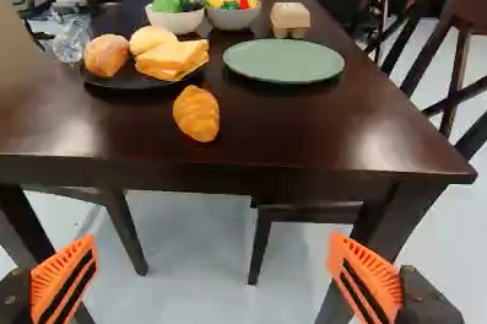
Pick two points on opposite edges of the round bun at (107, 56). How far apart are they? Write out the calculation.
Physical span ≈ 8.9 cm
Opposite edges: (84, 56), (128, 56)
Span in pixels = 128 - 84 = 44 px
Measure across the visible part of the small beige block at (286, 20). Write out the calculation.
Physical span ≈ 10.1 cm
Opposite edges: (270, 20), (309, 20)
Span in pixels = 309 - 270 = 39 px
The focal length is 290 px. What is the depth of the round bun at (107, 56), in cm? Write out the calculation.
Distance from the camera = focal length · physical span / span in pixels = 290 · 8.9 / 44 = 58.7 cm
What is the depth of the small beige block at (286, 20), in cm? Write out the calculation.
Distance from the camera = focal length · physical span / span in pixels = 290 · 10.1 / 39 = 75.1 cm
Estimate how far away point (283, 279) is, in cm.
101.3
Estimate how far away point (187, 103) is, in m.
0.422
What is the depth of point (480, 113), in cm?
191.4
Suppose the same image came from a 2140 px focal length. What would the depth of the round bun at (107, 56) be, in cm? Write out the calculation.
Distance from the camera = focal length · physical span / span in pixels = 2140 · 8.9 / 44 = 432.9 cm
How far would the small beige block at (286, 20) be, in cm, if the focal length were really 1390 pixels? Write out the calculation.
Distance from the camera = focal length · physical span / span in pixels = 1390 · 10.1 / 39 = 360.0 cm
